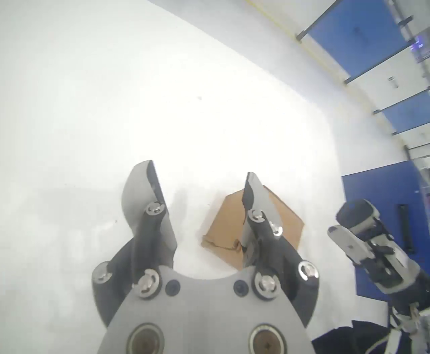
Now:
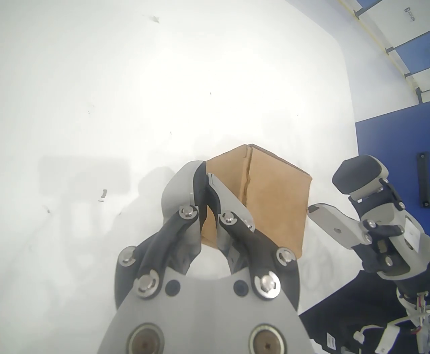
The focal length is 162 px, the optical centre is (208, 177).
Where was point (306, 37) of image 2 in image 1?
[299, 110]
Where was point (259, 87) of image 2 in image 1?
[265, 146]
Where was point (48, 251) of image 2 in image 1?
[109, 253]
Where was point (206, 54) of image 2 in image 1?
[229, 122]
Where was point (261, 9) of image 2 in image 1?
[267, 92]
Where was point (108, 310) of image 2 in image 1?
hidden
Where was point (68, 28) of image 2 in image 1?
[144, 98]
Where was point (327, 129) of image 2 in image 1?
[317, 180]
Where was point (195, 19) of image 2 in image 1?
[223, 99]
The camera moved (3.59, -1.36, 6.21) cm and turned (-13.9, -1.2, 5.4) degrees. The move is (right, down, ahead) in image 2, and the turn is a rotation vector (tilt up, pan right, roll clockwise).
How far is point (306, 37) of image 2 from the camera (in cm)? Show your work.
Same point in image 1: (299, 110)
Lens distortion: too large to triangulate
Depth by eye ≈ 32.0 cm
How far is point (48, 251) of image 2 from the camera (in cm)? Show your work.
Same point in image 1: (109, 253)
Lens distortion: too large to triangulate
Depth by eye ≈ 12.4 cm
